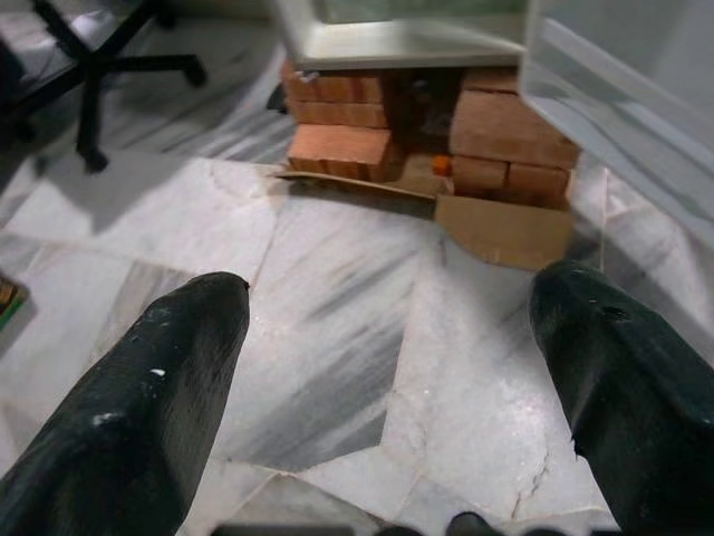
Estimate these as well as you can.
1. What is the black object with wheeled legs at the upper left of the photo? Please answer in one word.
Chair
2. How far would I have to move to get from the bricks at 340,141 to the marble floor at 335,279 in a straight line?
0.265 meters
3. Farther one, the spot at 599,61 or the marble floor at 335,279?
the marble floor at 335,279
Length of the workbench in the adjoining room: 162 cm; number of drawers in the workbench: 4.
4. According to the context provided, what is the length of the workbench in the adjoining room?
The workbench in the adjoining room is 162 cm long.
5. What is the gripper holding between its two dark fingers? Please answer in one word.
Nothing
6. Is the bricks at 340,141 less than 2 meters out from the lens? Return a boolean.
true
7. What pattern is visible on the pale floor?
The pale floor is marked with grey streaks and veins.
